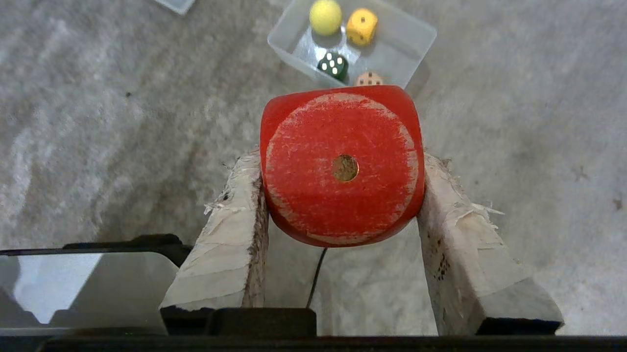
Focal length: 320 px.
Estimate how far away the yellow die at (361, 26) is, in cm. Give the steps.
Physical size ≈ 5.7 cm
Opposite edges: (346, 23), (375, 30)
Size in the image = √((375 − 346)² + (30 − 23)²) = 30 px
Depth = focal length × physical size ÷ size in the image = 320 × 5.7 ÷ 30 = 60.8 cm
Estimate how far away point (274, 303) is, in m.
0.611
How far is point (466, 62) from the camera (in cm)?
63.0
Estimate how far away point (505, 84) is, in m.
0.621
